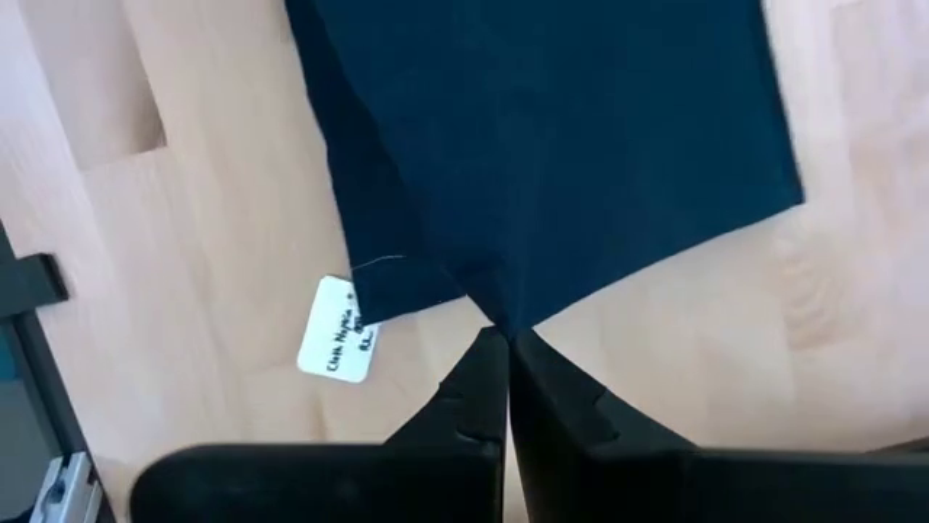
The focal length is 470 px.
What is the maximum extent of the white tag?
2 inches
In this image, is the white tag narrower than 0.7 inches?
nope
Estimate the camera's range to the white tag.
10 inches
